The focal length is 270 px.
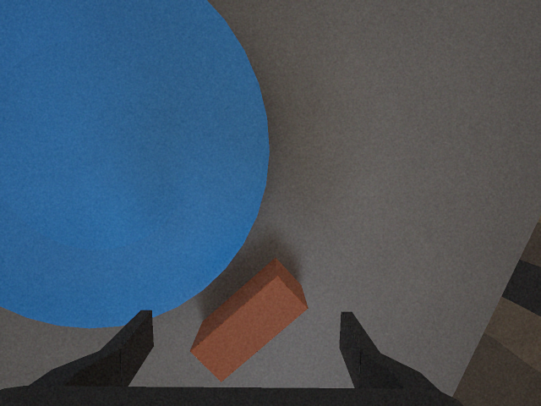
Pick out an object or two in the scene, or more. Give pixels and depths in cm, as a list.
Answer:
- plate (122,156): 17.6 cm
- block (248,320): 16.0 cm

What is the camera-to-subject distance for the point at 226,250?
173 millimetres

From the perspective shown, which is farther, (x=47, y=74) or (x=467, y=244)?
(x=467, y=244)

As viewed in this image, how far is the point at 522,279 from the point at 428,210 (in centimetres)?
34.3

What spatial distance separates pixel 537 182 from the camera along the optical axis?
0.609 ft

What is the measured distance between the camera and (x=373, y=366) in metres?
0.098

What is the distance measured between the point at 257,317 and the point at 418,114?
0.539 feet

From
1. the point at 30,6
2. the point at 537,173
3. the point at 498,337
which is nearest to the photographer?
the point at 30,6

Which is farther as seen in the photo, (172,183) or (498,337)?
(498,337)

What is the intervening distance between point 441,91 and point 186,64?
16.3cm

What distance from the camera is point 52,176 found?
0.580 feet

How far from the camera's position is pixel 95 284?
0.587 ft

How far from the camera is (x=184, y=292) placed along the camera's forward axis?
0.176m

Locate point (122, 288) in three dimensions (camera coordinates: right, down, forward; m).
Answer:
(-0.097, 0.056, 0.178)

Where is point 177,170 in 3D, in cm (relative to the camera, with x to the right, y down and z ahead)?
(-6.1, -2.1, 17.7)

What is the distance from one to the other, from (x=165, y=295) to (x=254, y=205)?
3.27 inches

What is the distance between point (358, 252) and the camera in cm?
19.0

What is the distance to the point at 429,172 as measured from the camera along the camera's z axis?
184 millimetres
